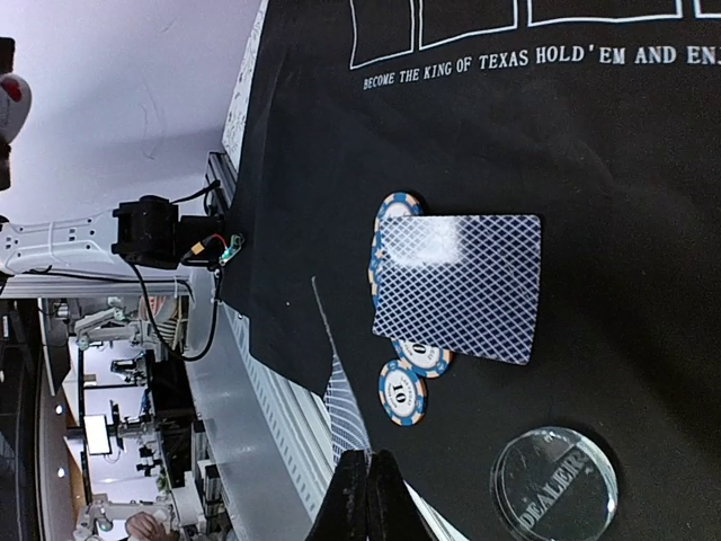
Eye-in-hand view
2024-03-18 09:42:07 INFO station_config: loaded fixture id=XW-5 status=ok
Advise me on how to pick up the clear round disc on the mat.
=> Grip it gently by opposite sides of its rim, since its smooth surface could be slippery.
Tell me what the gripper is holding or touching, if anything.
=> It appears to be holding a thin, curved card with a blue-and-white pattern, seen nearly edge-on.
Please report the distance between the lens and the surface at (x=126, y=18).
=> Around 42.6 cm.
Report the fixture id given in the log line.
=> The fixture id is XW-5.
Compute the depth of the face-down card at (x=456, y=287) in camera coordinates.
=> Roughly 17.1 cm.
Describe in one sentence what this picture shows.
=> A black poker mat with a patterned card lying over some blue-edged chips, a clear dealer disc nearby, and robot equipment in a lab-like room to the left.
